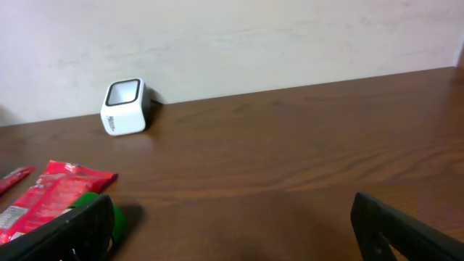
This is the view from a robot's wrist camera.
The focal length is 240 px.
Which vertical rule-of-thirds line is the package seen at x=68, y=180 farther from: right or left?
right

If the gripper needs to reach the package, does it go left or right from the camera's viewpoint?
left

